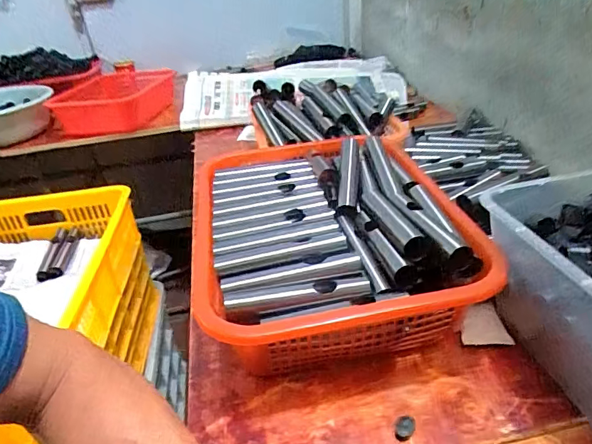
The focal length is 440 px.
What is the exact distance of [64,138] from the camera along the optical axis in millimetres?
1077

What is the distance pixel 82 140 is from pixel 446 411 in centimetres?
99.3

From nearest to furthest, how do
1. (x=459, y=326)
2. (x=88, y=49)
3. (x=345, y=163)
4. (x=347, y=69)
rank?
(x=459, y=326) < (x=345, y=163) < (x=347, y=69) < (x=88, y=49)

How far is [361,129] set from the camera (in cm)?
70.9

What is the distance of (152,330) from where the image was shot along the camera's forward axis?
3.212ft

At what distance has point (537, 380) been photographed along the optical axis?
1.357 ft

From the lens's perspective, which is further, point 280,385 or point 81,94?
point 81,94

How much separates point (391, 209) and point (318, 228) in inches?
3.42

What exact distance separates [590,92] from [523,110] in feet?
0.488

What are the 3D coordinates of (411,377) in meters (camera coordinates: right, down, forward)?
(0.114, 0.154, 0.429)

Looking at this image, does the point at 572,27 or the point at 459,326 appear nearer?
the point at 459,326

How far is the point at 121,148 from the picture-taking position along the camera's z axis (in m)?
1.235

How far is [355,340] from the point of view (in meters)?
0.407

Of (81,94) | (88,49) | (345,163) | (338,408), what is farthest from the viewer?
(88,49)

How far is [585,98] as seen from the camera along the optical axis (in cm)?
66.3

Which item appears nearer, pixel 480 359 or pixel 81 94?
pixel 480 359

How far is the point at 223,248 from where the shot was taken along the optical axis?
48.0 cm

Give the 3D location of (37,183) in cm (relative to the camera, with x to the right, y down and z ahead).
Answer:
(-79.9, -11.9, 134.7)

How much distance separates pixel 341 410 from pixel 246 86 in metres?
0.876

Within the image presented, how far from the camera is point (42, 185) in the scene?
1345 millimetres

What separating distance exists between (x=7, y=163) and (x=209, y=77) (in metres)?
0.708

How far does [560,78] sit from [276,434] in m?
0.694

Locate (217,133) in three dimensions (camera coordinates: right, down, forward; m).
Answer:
(-0.186, -0.210, 1.038)
